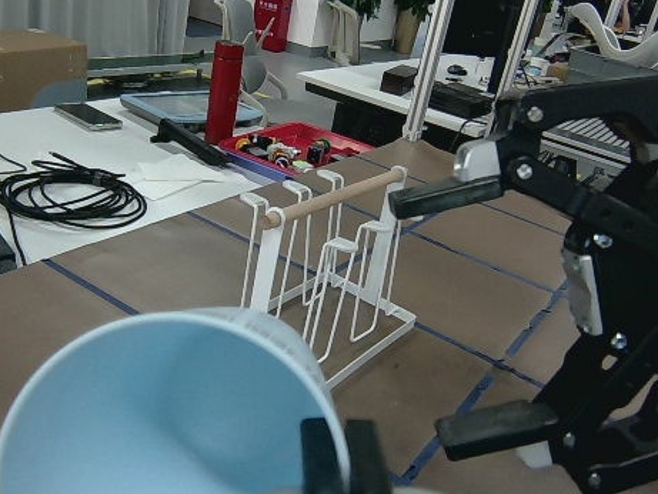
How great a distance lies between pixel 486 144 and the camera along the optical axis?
21.9 cm

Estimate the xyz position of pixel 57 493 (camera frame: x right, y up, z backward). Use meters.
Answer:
(-0.072, -0.065, -0.174)

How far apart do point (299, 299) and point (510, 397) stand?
257 mm

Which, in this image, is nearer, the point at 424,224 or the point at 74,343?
the point at 74,343

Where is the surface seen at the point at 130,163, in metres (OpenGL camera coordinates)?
(-0.385, 0.162, -1.261)

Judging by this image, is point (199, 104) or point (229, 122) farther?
point (199, 104)

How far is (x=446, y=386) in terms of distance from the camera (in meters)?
0.697

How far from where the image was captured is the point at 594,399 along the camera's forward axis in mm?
235

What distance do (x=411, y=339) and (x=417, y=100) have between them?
2.535 ft

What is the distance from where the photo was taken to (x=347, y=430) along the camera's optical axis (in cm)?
15.3

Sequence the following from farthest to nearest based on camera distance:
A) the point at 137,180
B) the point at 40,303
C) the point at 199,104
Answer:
the point at 199,104
the point at 137,180
the point at 40,303

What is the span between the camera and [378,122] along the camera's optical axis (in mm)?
2082

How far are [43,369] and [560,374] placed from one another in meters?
0.178

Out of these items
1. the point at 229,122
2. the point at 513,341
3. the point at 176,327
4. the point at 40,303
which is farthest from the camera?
the point at 229,122

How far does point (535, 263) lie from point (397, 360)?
1.299 feet

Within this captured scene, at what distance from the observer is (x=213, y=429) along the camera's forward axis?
0.211 meters

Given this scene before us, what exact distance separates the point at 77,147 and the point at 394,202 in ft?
3.891

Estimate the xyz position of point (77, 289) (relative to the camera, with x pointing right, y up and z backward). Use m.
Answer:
(-0.276, -0.046, -0.716)

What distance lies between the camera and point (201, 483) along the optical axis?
205 mm

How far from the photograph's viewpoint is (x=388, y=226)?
0.731 meters

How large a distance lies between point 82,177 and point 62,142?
0.678 ft

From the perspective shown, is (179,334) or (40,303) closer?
(179,334)

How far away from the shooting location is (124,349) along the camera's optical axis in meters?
0.182
